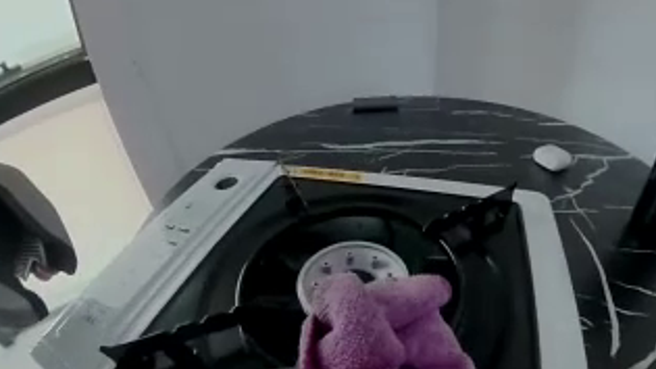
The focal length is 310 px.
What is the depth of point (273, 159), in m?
0.504
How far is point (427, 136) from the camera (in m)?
0.529
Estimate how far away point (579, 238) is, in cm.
31.3
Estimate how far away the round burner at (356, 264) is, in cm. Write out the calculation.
Actual size ≈ 6.5 cm
Edges: (296, 287), (392, 252)
Size in pixels = √((392 − 296)² + (287 − 252)²) = 102 px
Distance = focal length × actual size / size in pixels = 310 × 6.5 / 102 = 19.8 cm
